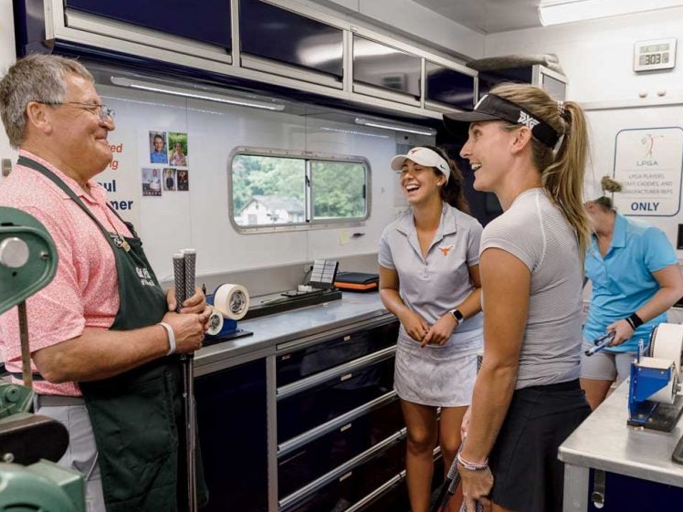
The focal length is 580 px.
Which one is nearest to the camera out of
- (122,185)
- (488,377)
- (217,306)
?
(488,377)

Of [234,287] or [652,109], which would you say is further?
[652,109]

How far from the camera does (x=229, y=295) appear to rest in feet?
7.98

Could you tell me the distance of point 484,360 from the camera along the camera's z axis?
5.31 ft

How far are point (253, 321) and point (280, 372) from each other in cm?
38

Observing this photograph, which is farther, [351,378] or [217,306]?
[351,378]

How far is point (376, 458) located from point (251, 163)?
1935 millimetres

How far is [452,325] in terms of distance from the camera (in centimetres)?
271

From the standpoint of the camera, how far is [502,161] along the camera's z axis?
1726 mm

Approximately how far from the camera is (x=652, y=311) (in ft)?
9.45

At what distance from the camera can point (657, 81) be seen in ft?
15.5

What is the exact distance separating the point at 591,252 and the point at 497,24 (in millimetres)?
2854

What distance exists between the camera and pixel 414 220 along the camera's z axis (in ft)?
9.69

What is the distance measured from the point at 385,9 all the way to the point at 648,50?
2318 millimetres

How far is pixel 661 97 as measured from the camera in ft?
15.5

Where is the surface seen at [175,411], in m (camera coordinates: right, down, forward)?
(-0.53, 0.50, 1.90)

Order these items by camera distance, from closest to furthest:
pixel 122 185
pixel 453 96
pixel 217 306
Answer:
pixel 217 306 < pixel 122 185 < pixel 453 96

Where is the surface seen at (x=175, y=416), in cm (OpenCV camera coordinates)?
(-53, 52, 190)

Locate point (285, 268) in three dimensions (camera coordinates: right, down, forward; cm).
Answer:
(-36, 8, 382)

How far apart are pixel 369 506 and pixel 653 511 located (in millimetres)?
2099

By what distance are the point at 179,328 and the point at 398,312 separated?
1307 millimetres

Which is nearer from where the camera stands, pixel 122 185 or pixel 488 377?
pixel 488 377

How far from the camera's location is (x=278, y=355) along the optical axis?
8.89 feet
